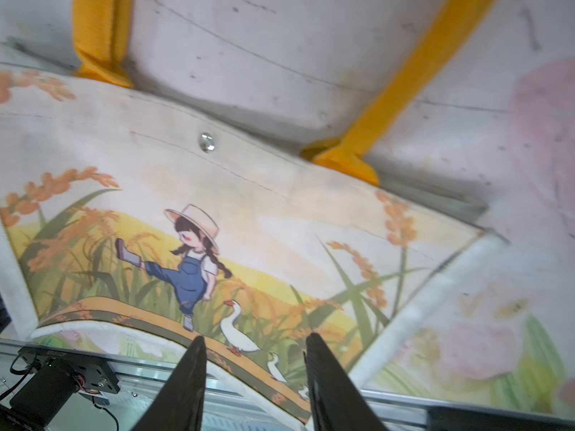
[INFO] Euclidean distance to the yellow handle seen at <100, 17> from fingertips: 172 millimetres
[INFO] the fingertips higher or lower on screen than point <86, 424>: higher
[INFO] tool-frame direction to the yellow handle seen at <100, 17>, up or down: up
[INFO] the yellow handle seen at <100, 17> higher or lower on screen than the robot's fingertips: higher
